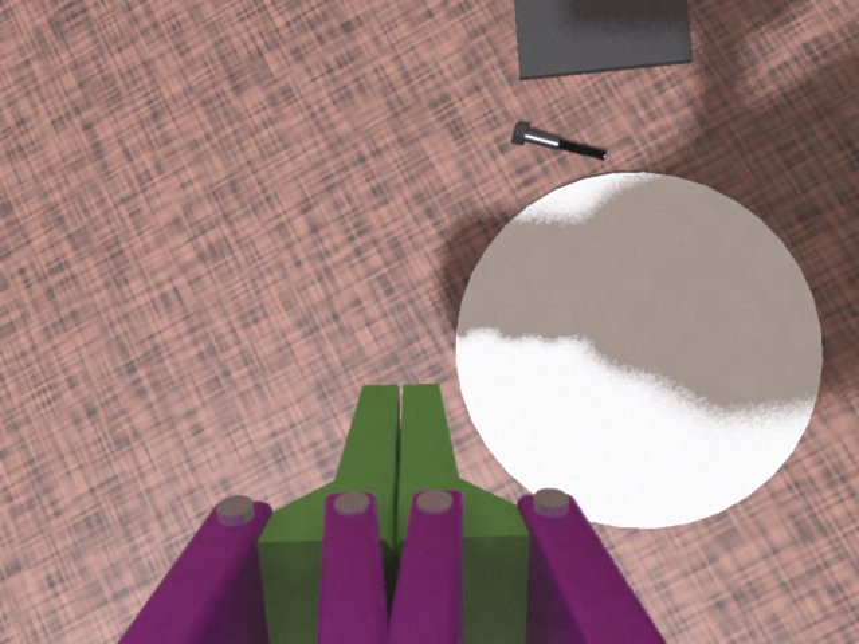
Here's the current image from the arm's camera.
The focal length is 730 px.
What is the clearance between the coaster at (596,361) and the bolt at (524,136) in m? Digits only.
0.004
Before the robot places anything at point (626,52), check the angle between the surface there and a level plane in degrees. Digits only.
0
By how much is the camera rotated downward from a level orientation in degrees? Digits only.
80
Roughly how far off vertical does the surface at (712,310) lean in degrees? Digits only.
90
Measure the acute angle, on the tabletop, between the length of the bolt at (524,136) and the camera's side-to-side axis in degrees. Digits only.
18
